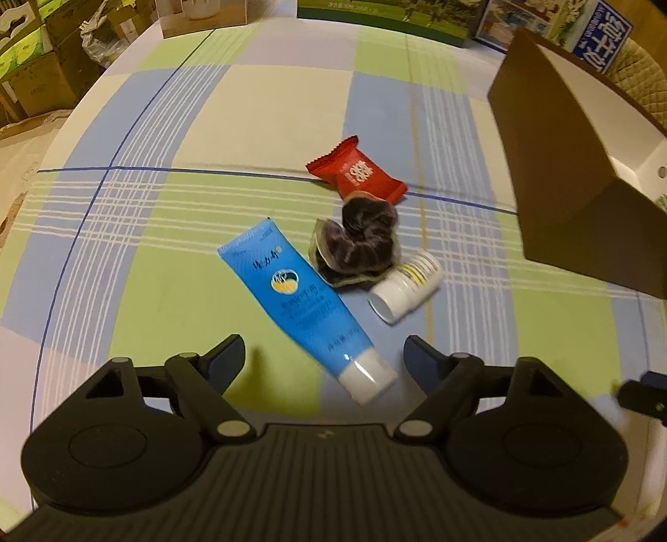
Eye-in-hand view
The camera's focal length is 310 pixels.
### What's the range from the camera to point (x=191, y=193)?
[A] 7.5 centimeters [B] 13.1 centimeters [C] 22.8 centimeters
C

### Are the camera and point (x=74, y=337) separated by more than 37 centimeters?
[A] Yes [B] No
B

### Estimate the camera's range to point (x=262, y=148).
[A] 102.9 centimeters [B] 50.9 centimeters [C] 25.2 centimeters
C

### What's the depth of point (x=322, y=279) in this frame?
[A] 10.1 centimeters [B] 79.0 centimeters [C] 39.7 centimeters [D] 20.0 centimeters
D

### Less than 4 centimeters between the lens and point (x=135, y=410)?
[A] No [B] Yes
A

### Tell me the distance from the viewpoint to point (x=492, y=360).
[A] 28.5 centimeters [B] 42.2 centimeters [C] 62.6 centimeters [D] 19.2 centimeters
D

